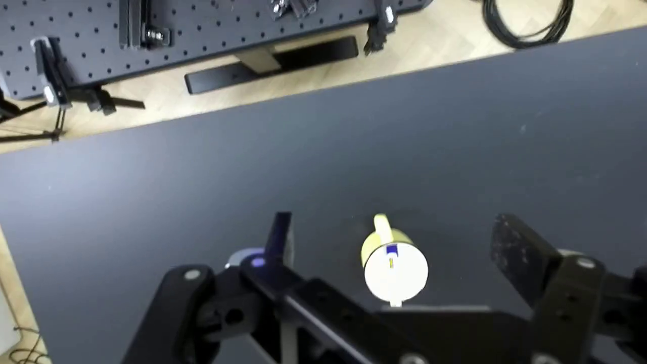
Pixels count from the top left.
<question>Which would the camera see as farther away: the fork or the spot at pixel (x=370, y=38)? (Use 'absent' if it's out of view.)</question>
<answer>absent</answer>
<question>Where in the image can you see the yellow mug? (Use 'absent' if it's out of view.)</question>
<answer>(x=410, y=275)</answer>
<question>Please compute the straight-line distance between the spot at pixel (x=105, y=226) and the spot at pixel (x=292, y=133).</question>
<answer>approx. 0.344 meters</answer>
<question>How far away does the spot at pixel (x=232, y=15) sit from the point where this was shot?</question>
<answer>approx. 0.573 meters</answer>
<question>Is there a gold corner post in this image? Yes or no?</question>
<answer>no</answer>
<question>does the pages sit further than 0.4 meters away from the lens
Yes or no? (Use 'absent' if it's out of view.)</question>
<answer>absent</answer>
